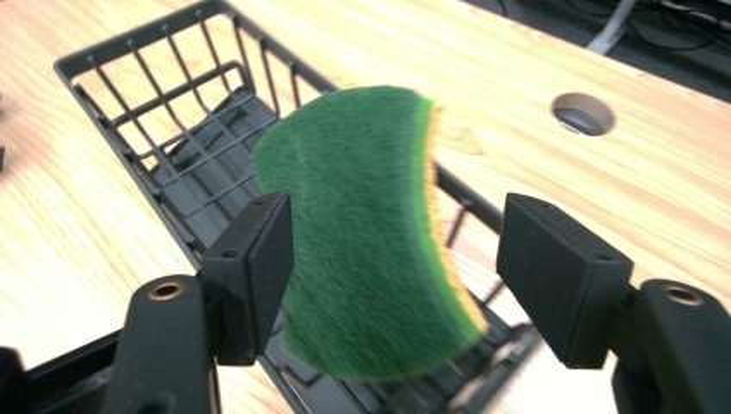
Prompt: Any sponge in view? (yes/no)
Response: yes

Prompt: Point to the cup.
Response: I can't tell, because I don't see any cup.

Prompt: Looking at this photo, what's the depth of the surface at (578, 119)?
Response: Looks like 31.2 centimeters.

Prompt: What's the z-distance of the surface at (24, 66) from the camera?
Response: Maybe 34.0 centimeters.

